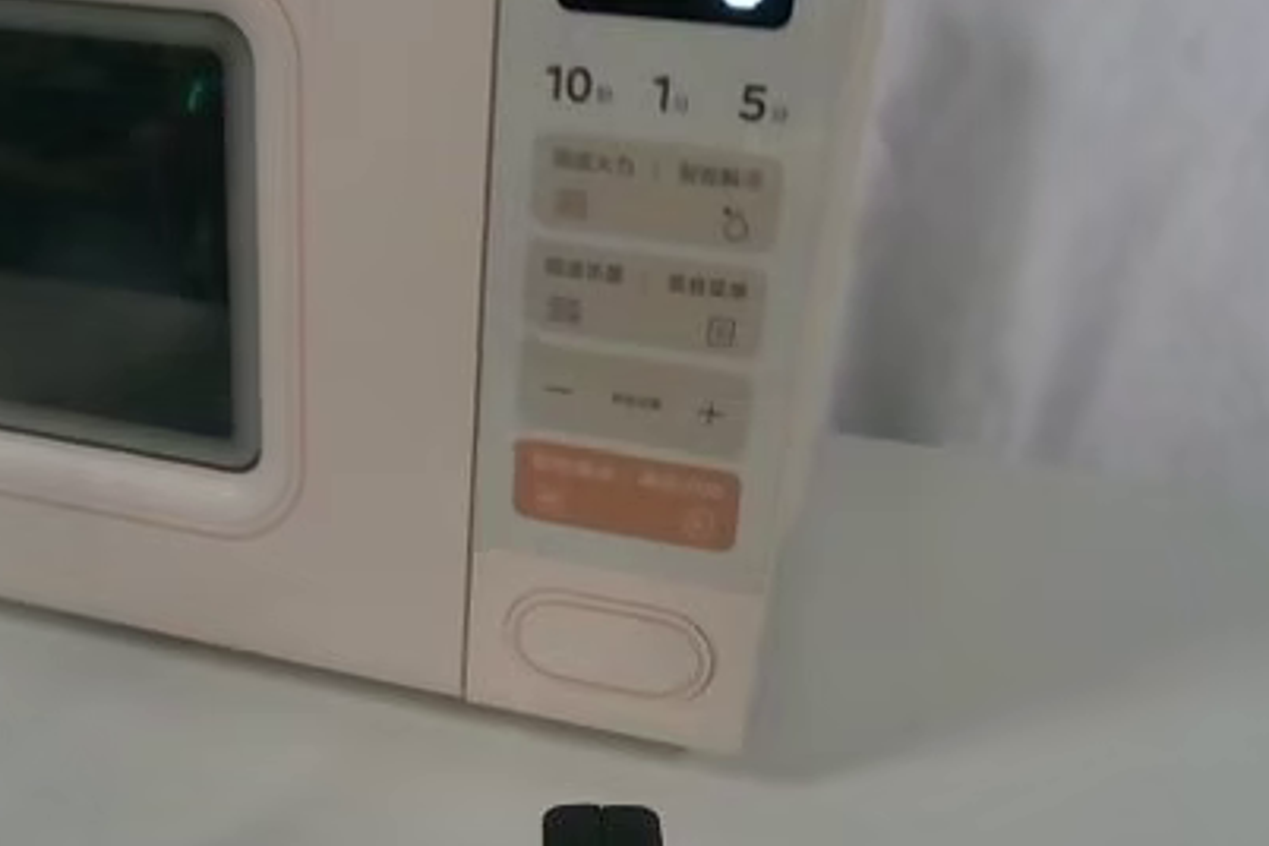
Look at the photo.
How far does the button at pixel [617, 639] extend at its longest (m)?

0.057 m

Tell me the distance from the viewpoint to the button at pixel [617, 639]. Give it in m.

0.339 m

